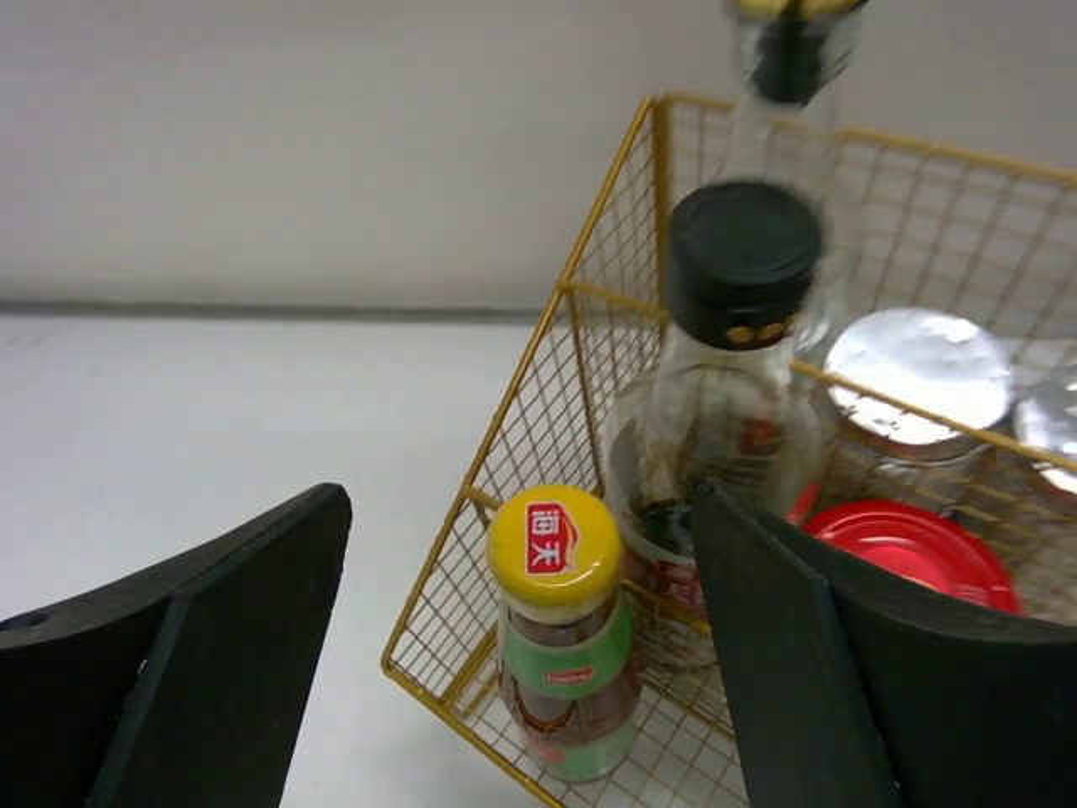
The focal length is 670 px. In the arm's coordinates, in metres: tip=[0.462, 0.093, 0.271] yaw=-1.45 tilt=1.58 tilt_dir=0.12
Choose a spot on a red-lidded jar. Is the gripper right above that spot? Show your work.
Red-lidded jar: at (917, 546)
Going straight down, the gripper lands at: (531, 530)
Error right in the picture ≈ 0.109 m
Error up in the picture ≈ 0.017 m (measured in the arm's xy plane; from this camera angle, the point appears below the landing spot)
Picture right, in the arm's axes = (cos(yaw), sin(yaw)) = (cos(-1.45), sin(-1.45)) = (0.121, -0.993)
Picture up, in the arm's axes = (-sin(yaw), cos(yaw)) = (0.993, 0.121)
Move = error right × picture right + error up × picture up = 0.109 × (0.121, -0.993) + 0.017 × (0.993, 0.121) = (0.030, -0.106) m
Goal = tip + move = (0.462, 0.093) + (0.030, -0.106) = (0.492, -0.013) m
Distance to move = √(0.030² + (-0.106)²) = 0.110 m
Lined up (within 0.02 m)? 0.110 ≥ 0.02, so no
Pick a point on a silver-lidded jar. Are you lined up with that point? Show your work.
Silver-lidded jar: at (933, 361)
Going straight down, the gripper lands at: (531, 530)
Error right in the picture ≈ 0.130 m
Error up in the picture ≈ 0.075 m
Picture right, in the arm's axes = (cos(yaw), sin(yaw)) = (cos(-1.45), sin(-1.45)) = (0.121, -0.993)
Picture up, in the arm's axes = (-sin(yaw), cos(yaw)) = (0.993, 0.121)
Move = error right × picture right + error up × picture up = 0.130 × (0.121, -0.993) + 0.075 × (0.993, 0.121) = (0.090, -0.120) m
Goal = tip + move = (0.462, 0.093) + (0.090, -0.120) = (0.552, -0.027) m
Distance to move = √(0.090² + (-0.120)²) = 0.150 m
Lined up (within 0.02 m)? 0.150 ≥ 0.02, so no
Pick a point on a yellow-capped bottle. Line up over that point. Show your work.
Yellow-capped bottle: at (566, 660)
Going straight down, the gripper lands at: (531, 530)
Error right in the picture ≈ 0.002 m
Error up in the picture ≈ -0.016 m
Picture right, in the arm's axes = (cos(yaw), sin(yaw)) = (cos(-1.45), sin(-1.45)) = (0.121, -0.993)
Picture up, in the arm's axes = (-sin(yaw), cos(yaw)) = (0.993, 0.121)
Move = error right × picture right + error up × picture up = 0.002 × (0.121, -0.993) + (-0.016) × (0.993, 0.121) = (-0.016, -0.004) m
Goal = tip + move = (0.462, 0.093) + (-0.016, -0.004) = (0.446, 0.089) m
Distance to move = √((-0.016)² + (-0.004)²) = 0.016 m
Lined up already (within 0.02 m)? 0.016 < 0.02, so yes
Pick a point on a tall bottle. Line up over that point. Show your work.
Tall bottle: at (795, 42)
Going straight down, the gripper lands at: (531, 530)
Error right in the picture ≈ 0.077 m
Error up in the picture ≈ 0.089 m
Picture right, in the arm's axes = (cos(yaw), sin(yaw)) = (cos(-1.45), sin(-1.45)) = (0.121, -0.993)
Picture up, in the arm's axes = (-sin(yaw), cos(yaw)) = (0.993, 0.121)
Move = error right × picture right + error up × picture up = 0.077 × (0.121, -0.993) + 0.089 × (0.993, 0.121) = (0.098, -0.066) m
Goal = tip + move = (0.462, 0.093) + (0.098, -0.066) = (0.560, 0.027) m
Distance to move = √(0.098² + (-0.066)²) = 0.118 m
Lined up already (within 0.02 m)? 0.118 ≥ 0.02, so no
